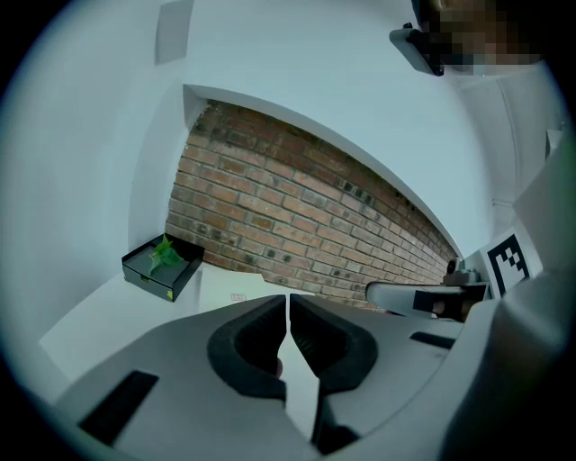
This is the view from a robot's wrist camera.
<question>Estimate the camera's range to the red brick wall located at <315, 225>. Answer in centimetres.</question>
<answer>About 63.0 centimetres.</answer>
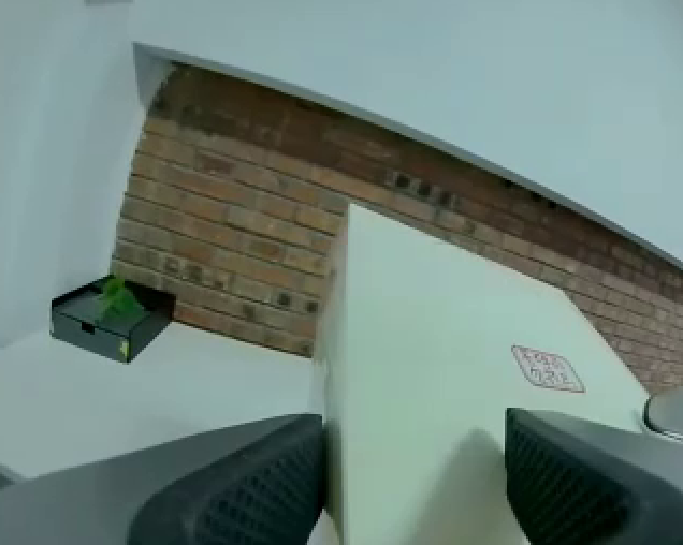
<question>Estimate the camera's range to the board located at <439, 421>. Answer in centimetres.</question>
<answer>About 10.1 centimetres.</answer>
